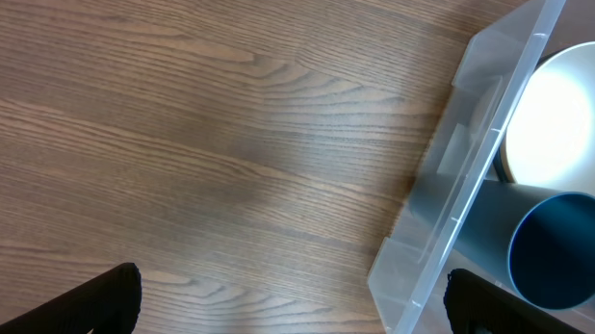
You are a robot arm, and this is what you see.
### Let me know the depth of the surface at <452, 157>. In millimeters, please.
Approximately 314 millimetres.

### Let me know the depth of the surface at <329, 68>. In millimeters, please.
Approximately 370 millimetres.

### Let me know the depth of the surface at <383, 119>. In millimeters, please.
Approximately 382 millimetres.

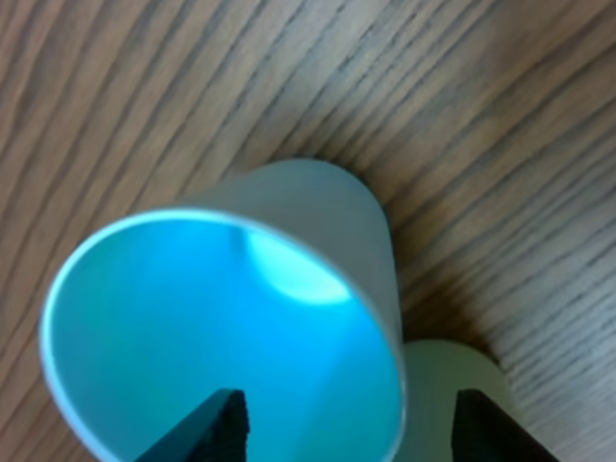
### Let me know the depth of the surface at <306, 112>. In millimeters, please.
Approximately 161 millimetres.

### Let me know the depth of the surface at <20, 328>. In millimeters, please.
Approximately 226 millimetres.

### Let me know the depth of the surface at <494, 181>. In millimeters, please.
Approximately 155 millimetres.

